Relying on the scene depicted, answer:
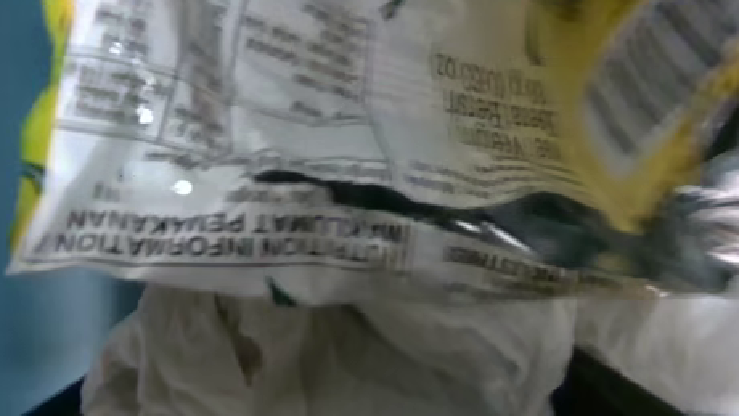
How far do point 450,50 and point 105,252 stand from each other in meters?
0.07

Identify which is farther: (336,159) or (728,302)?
(728,302)

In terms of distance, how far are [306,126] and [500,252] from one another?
1.40 inches

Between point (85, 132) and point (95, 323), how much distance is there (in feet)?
0.14

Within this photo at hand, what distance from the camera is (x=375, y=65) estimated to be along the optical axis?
0.09 m

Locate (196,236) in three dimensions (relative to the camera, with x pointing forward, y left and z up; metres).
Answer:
(0.071, 0.024, -0.004)

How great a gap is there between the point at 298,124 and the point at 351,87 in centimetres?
1.2

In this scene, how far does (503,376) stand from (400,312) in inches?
0.72

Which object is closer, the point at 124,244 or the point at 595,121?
the point at 124,244

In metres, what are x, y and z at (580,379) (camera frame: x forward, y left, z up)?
(0.083, -0.033, -0.027)

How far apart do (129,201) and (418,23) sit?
0.188 ft

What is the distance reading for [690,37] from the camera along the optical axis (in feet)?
0.30

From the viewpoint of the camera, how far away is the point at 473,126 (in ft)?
0.29

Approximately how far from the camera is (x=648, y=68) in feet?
0.31

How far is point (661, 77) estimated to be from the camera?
0.09 meters

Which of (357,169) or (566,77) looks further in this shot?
(566,77)

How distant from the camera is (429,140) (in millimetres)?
85

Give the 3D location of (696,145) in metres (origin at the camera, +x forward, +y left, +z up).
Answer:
(0.094, -0.057, 0.011)

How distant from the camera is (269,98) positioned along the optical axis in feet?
0.26

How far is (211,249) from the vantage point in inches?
2.79

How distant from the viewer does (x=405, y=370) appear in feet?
0.27
